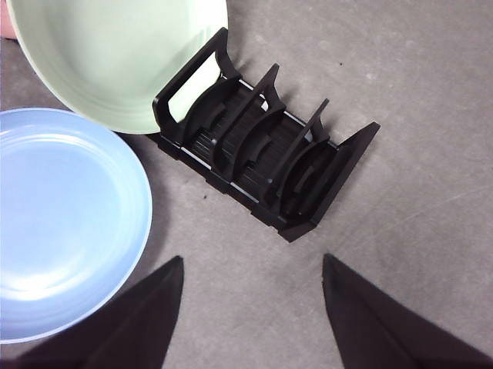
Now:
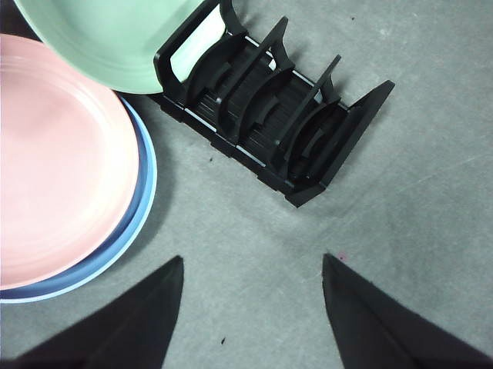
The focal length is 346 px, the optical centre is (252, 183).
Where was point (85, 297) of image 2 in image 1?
hidden
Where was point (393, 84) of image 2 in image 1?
[378, 126]
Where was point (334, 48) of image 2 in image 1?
[323, 91]
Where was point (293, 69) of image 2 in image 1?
[285, 110]
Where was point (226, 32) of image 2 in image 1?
[221, 76]
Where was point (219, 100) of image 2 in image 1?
[214, 141]
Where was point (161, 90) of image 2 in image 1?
[158, 130]
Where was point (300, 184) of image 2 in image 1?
[293, 220]
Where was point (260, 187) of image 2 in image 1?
[253, 223]
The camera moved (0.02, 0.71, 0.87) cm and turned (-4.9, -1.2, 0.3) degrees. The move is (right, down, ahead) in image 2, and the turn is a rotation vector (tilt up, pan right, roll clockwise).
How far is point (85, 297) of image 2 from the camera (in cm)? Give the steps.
In image 1: hidden, so can't triangulate
Estimated depth: about 29.5 cm
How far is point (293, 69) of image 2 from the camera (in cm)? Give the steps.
In image 1: (285, 110)
Lens distortion: small
Corrected for the turn = (285, 110) rotated by (4.9, 1.2, -0.3) degrees = (293, 78)
Disparity in y = 78 - 69 = 9 px, too small to triangulate
Estimated depth: about 35.7 cm
